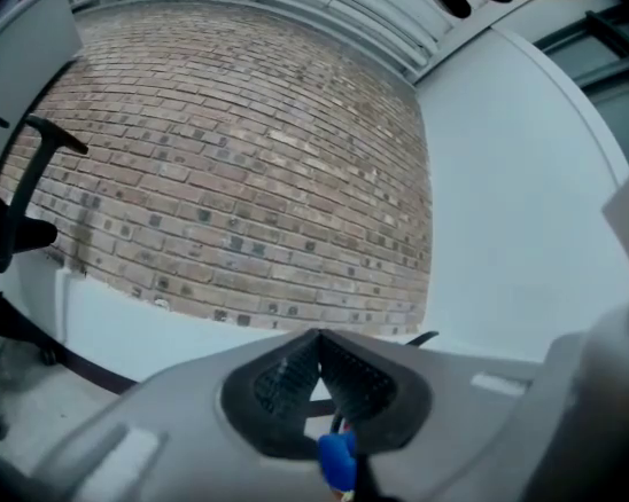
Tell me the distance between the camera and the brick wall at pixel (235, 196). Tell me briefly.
51.1 cm, roughly.
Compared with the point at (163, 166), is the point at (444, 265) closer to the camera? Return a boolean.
False
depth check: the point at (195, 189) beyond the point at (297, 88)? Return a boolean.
False
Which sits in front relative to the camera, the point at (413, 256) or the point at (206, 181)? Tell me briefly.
It looks like the point at (206, 181) is nearer.
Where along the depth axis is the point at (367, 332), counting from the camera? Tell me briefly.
Depth: 68.1 cm.
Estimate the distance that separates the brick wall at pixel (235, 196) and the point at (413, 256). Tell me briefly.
About 85.2 cm, straight-line.
